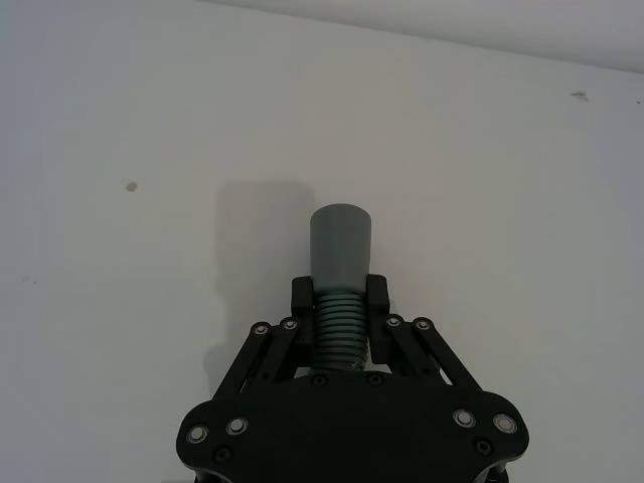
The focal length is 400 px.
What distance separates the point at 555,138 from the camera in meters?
0.253

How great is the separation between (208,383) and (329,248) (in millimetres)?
84

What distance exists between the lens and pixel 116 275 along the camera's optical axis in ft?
0.666

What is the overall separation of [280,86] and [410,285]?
0.519 ft

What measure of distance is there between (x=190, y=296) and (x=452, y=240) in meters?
0.143

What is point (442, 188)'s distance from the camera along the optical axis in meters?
0.234

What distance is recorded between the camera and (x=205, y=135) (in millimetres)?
245

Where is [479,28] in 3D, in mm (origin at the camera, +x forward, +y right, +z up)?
(298, 118, 162)

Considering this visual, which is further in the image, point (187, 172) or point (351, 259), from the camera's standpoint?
point (187, 172)

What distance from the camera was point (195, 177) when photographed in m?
0.231

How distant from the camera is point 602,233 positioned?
0.737ft

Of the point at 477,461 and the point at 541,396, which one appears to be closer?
the point at 477,461

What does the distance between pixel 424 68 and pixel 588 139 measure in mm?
117

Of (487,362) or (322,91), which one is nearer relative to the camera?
(487,362)

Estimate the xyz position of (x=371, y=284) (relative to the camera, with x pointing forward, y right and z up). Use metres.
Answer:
(0.169, 0.020, -0.018)

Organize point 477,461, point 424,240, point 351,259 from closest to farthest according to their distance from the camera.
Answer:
point 477,461 → point 351,259 → point 424,240

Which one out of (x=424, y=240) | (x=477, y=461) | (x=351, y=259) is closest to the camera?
(x=477, y=461)

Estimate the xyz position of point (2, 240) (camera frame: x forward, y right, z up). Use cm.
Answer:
(20.8, -17.1, 0.0)

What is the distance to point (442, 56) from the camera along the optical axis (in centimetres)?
28.2

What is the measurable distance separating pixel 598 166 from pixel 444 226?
112 mm

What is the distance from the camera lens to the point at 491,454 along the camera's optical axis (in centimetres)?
9.7

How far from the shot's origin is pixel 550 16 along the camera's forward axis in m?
0.285

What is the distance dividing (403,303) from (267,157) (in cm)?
11.7
